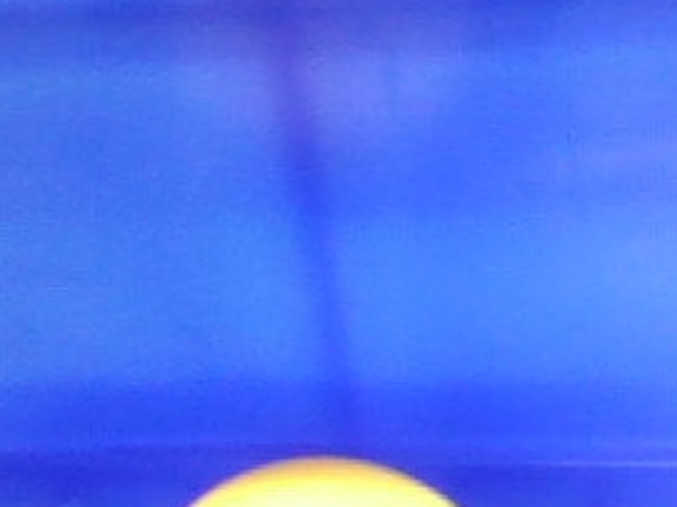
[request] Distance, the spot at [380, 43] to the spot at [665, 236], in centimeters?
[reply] Approx. 4.0 cm
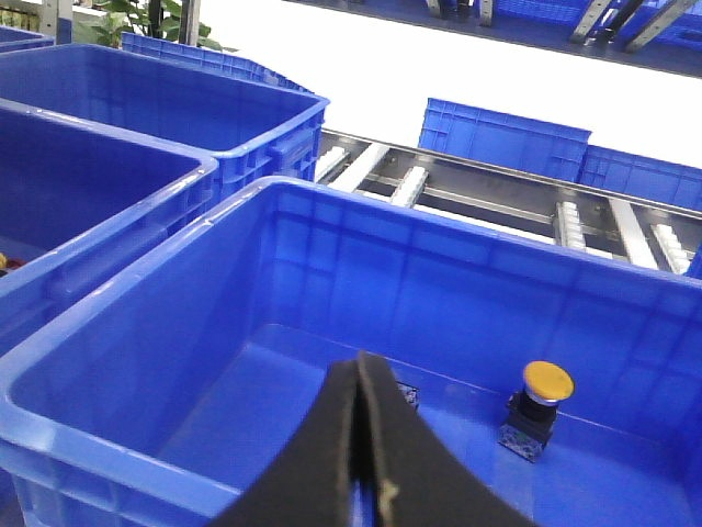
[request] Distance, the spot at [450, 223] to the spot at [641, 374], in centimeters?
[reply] Approx. 19.9 cm
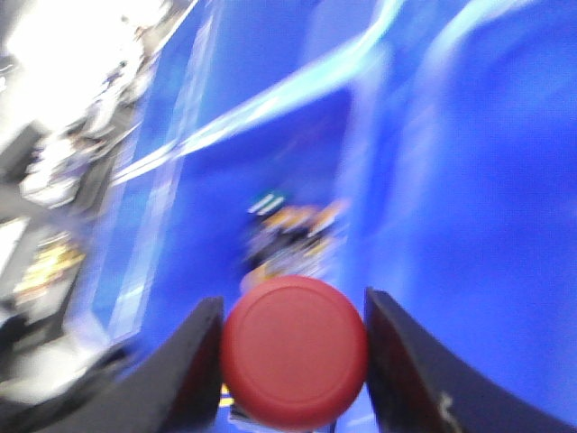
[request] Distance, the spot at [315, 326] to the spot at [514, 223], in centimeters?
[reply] Approx. 17.8 cm
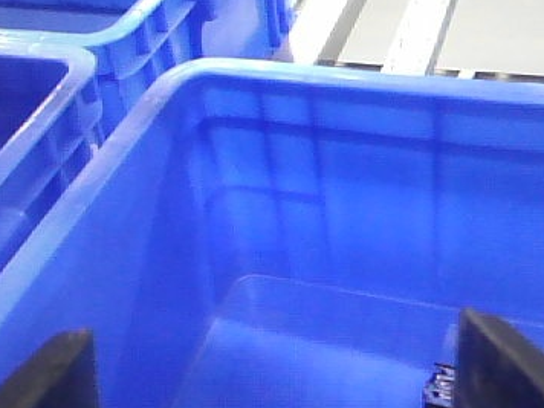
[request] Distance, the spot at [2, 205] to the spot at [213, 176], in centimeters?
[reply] Approx. 11.8 cm
